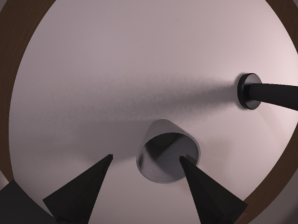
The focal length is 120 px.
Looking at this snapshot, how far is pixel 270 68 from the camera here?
20.9 centimetres

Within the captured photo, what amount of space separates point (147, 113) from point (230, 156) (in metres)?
0.258

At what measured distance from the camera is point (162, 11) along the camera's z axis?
19.3 centimetres

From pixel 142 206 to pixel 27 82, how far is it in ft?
1.718

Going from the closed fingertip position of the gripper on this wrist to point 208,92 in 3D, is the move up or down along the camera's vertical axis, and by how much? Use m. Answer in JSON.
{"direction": "up", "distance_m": 0.100}

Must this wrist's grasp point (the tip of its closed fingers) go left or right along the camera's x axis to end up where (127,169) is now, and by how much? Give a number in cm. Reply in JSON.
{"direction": "left", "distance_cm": 4.9}

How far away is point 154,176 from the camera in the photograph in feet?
0.535

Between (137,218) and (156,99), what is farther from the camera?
(137,218)

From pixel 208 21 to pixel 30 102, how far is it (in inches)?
20.38

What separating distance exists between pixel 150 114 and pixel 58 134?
9.78 inches

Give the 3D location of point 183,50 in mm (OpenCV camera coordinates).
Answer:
(68, -124, 211)

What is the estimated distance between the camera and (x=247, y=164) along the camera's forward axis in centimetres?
27.1

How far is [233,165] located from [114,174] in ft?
1.095

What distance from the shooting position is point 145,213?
0.308 metres

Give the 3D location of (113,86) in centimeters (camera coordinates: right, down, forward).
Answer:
(-7.1, -5.0, 22.7)

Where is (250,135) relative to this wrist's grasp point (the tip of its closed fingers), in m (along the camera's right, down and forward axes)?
(0.287, 0.008, 0.106)

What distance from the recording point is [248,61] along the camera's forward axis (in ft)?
0.689

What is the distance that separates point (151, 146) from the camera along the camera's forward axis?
0.759 feet

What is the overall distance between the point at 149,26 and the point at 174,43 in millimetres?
63

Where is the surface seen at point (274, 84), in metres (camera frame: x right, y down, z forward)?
(0.240, -0.052, 0.135)

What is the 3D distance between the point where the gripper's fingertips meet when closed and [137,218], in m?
0.375

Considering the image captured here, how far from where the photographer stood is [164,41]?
0.209 metres

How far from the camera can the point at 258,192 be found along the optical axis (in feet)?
3.803

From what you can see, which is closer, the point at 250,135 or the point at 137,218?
the point at 250,135
